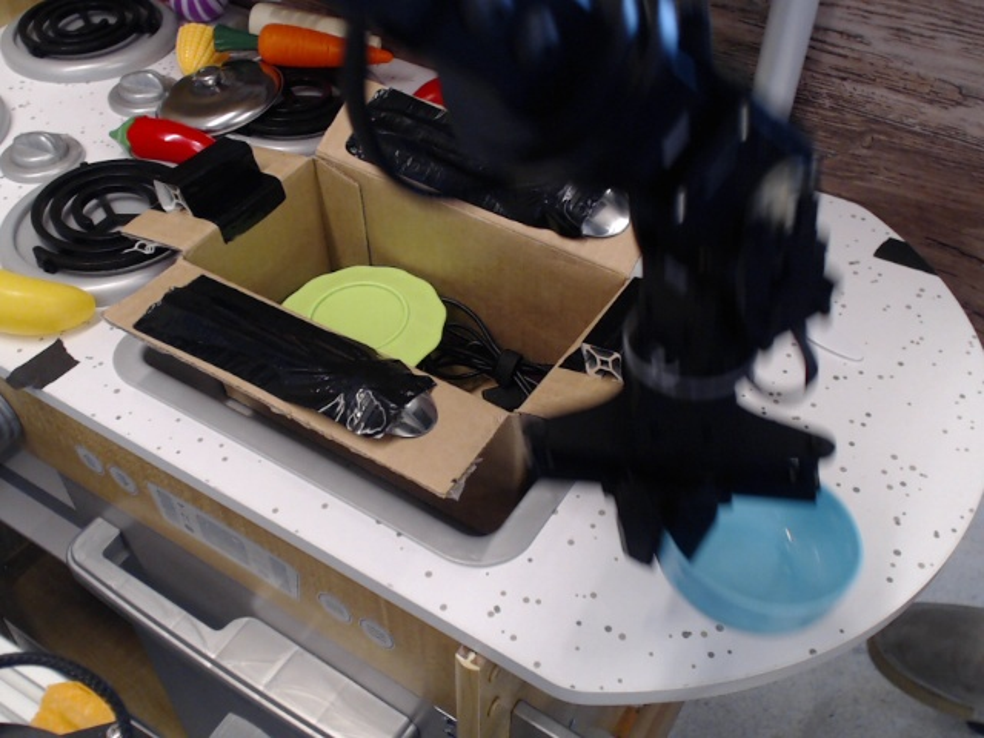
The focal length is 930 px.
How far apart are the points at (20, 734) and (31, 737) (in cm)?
0.3
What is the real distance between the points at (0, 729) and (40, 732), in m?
0.011
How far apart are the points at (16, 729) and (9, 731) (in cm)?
0.2
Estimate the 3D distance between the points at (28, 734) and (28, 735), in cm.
0.0
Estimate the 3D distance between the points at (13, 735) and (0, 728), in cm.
0.5
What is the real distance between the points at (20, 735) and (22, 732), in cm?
0.1
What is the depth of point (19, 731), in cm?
26.1
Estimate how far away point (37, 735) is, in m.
0.260
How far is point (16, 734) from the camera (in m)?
0.260
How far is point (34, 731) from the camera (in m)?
0.261
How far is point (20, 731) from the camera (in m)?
0.261
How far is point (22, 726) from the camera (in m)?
0.262
